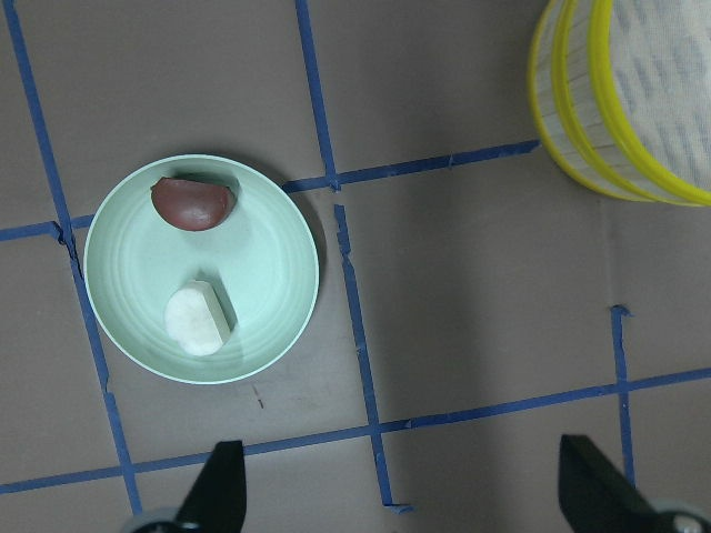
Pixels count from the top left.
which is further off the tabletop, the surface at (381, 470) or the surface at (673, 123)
the surface at (673, 123)
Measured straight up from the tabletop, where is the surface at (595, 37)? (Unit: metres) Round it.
approx. 0.12 m
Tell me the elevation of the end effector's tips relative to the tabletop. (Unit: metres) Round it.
approx. 0.31 m
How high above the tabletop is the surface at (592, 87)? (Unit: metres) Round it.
approx. 0.12 m
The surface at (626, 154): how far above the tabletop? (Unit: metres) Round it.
approx. 0.12 m
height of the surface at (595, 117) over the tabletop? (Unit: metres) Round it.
approx. 0.11 m
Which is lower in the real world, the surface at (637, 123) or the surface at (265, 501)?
the surface at (265, 501)
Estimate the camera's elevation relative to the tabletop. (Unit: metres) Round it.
approx. 0.46 m
